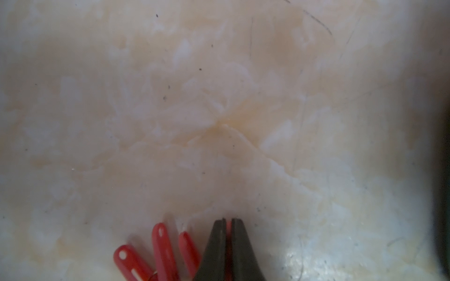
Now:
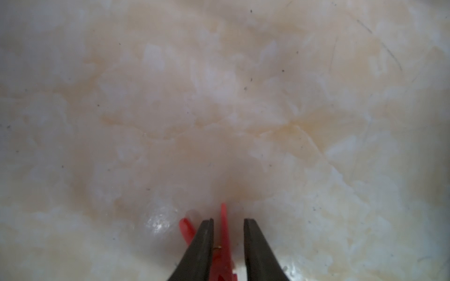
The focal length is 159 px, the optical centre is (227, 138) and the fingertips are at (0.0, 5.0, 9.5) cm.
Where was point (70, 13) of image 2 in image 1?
out of view
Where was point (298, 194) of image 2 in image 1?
[238, 197]
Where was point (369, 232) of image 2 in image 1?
[324, 224]
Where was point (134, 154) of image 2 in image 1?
[67, 190]
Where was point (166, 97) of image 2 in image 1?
[88, 126]
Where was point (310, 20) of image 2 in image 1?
[220, 6]
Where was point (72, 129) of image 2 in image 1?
[4, 179]
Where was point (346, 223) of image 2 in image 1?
[297, 218]
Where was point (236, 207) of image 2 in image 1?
[175, 224]
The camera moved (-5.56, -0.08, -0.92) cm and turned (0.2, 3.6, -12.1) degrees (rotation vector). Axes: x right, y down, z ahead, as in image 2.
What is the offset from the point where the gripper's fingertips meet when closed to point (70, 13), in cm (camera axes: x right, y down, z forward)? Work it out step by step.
Match in image 1: out of view, so can't triangulate
Depth ≈ 11.4 cm
Right of the camera ≈ -11.4 cm
Down from the camera ≈ -8.4 cm
From the fingertips = (right, down, depth) − fingertips = (-11.4, -8.4, 11.4) − (0.0, 5.0, 9.5) = (-11.4, -13.4, 1.9) cm
Between the fingers? no
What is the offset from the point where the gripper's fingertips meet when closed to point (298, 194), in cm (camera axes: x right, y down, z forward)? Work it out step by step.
Match in image 1: (238, 197)
Lens distortion: small
With the camera's turn undone = (238, 197) rotated by (-0.2, -3.6, 12.1) degrees = (215, 198)
Disparity in x = 215 − 298 = -83 px
Pixels from centre = 215 − 227 = -12 px
Depth = (focal length × move right − pixels from centre × move ahead) ÷ disparity = (159 × (-5.56) − (-12) × (-0.92)) ÷ (-83) = (-884.04 − 11.04) ÷ (-83) = -895.08 ÷ (-83) = 10.8 cm
Right of the camera ≈ 4.8 cm
Down from the camera ≈ 3.5 cm
From the fingertips = (right, down, depth) − fingertips = (4.8, 3.5, 10.8) − (0.0, 5.0, 9.5) = (4.8, -1.5, 1.3) cm
Between the fingers? no
